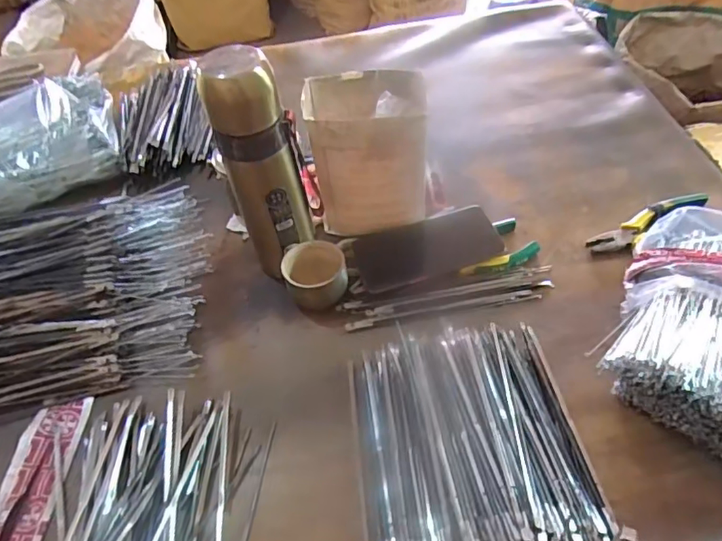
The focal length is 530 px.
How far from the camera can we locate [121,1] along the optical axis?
4.306 feet

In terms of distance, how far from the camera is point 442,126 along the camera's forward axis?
736 mm

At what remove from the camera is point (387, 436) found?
0.448 metres

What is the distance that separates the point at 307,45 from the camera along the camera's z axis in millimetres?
898

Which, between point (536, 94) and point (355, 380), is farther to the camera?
point (536, 94)

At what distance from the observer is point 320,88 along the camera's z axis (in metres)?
0.557

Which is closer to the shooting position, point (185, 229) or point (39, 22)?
point (185, 229)

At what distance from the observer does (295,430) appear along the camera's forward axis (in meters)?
0.474

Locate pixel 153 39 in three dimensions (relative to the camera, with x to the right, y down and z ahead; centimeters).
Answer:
(-42.9, -48.0, 111.9)

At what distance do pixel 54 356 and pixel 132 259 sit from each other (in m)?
0.119

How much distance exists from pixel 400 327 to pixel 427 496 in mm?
160

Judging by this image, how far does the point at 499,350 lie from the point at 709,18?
1172mm

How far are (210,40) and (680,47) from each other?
189.1cm

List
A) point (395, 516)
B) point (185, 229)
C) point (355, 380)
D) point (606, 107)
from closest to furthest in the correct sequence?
point (395, 516) < point (355, 380) < point (185, 229) < point (606, 107)

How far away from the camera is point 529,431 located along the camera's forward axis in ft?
1.377

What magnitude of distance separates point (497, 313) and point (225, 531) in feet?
1.005

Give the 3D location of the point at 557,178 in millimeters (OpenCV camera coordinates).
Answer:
(241, -112, 634)

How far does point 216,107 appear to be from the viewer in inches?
17.23

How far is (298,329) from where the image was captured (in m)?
0.547

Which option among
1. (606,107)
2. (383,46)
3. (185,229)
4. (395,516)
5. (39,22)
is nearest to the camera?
(395,516)

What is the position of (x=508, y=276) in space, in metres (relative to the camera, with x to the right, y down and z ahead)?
(0.155, 0.007, 0.547)

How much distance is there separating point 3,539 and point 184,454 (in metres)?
0.147

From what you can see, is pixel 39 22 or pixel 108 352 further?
pixel 39 22
